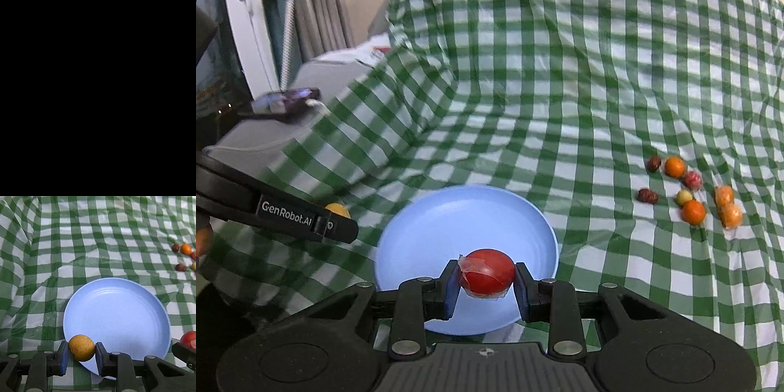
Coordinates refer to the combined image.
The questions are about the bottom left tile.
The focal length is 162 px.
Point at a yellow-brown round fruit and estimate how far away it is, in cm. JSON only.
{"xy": [81, 350], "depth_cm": 13.4}
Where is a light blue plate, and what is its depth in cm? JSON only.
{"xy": [118, 313], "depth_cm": 30.6}
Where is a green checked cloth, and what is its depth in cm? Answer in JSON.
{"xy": [109, 226], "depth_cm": 45.2}
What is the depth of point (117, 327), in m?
0.29
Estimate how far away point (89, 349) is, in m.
0.14
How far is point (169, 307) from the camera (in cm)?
32.0
